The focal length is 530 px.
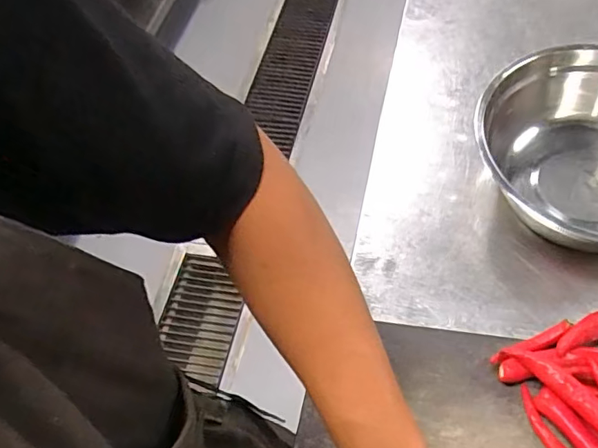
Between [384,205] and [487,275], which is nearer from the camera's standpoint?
[487,275]

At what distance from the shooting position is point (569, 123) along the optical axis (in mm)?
579

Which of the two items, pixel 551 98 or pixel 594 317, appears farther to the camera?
pixel 551 98

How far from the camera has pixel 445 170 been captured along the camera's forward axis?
1.878 ft

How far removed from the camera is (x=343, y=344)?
1.107 ft

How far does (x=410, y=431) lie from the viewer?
1.099 feet

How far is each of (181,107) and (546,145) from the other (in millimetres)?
442

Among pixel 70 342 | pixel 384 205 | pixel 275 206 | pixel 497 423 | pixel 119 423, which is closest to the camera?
pixel 70 342

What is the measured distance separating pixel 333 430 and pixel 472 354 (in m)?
0.159

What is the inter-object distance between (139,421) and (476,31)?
61.7 centimetres

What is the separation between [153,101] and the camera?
0.279m

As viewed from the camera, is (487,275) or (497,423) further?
(487,275)

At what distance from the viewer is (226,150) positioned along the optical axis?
1.017 ft

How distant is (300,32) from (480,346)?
1.867 metres

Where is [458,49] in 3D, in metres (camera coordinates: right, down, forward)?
(0.205, -0.220, 0.678)

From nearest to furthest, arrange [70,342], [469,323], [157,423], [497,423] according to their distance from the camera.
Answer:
[70,342] → [157,423] → [497,423] → [469,323]

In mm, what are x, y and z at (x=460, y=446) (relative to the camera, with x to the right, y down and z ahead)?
(128, 176, 388)

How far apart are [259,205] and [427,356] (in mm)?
209

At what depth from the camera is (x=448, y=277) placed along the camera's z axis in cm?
49.9

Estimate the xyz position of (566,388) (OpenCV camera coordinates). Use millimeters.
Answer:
(206, 126, 372)

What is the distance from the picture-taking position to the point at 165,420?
0.970 ft

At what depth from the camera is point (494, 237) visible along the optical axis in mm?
522

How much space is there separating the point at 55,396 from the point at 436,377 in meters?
0.306
